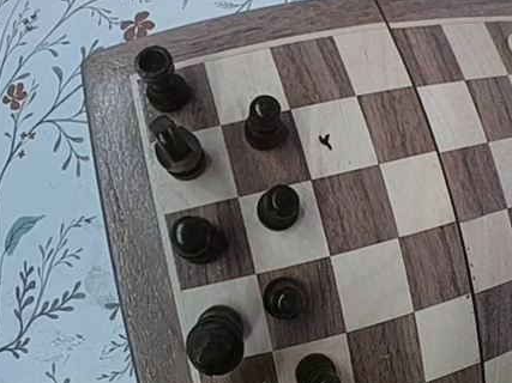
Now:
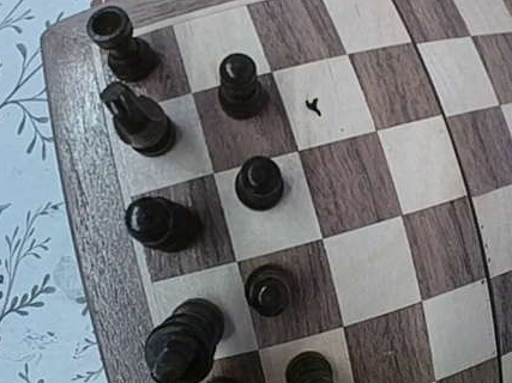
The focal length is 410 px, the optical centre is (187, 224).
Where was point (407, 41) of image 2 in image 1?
[408, 84]
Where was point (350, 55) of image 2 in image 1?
[359, 97]
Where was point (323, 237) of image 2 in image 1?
[330, 255]
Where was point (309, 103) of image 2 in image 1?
[322, 138]
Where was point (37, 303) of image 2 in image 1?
[67, 308]
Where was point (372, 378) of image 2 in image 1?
[370, 378]
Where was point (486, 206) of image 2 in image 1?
[472, 231]
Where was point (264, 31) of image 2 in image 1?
[285, 72]
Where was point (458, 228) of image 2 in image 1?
[447, 249]
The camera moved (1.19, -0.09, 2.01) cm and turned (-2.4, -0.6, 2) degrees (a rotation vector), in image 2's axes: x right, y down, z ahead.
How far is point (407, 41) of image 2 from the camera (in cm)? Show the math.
In image 1: (408, 84)
Lens distortion: too large to triangulate
Depth ≈ 13.0 cm
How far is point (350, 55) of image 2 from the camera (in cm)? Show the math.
In image 1: (359, 97)
Lens distortion: too large to triangulate
Depth ≈ 13.3 cm
